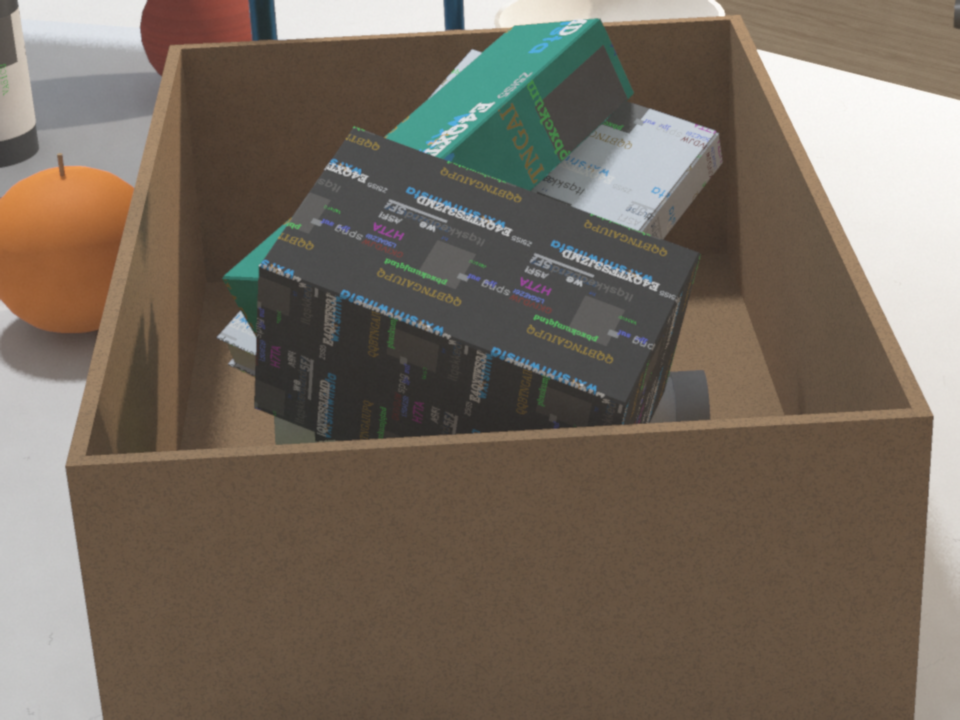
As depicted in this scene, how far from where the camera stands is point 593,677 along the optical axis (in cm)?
68.4

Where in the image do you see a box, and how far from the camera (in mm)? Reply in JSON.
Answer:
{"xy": [459, 305], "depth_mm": 667}

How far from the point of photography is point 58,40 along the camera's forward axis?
4.331 feet

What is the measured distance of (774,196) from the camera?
0.882m

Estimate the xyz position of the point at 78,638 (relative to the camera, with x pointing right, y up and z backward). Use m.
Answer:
(-0.144, -0.100, -0.771)

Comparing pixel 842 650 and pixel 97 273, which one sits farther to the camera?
pixel 97 273

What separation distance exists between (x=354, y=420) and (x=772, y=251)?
0.847 ft

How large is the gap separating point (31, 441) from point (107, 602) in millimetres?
253

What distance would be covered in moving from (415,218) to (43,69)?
25.35 inches

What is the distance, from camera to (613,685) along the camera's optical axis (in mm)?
685

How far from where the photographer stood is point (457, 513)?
653 millimetres

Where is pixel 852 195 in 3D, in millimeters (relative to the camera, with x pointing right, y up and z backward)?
(189, 84, -1095)

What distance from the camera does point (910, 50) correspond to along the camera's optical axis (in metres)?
3.127

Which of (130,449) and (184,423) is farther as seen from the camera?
(184,423)

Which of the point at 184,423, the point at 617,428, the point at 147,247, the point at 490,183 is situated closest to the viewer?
the point at 617,428

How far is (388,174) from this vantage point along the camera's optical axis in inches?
27.58

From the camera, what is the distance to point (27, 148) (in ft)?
3.755

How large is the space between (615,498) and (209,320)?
1.245 ft
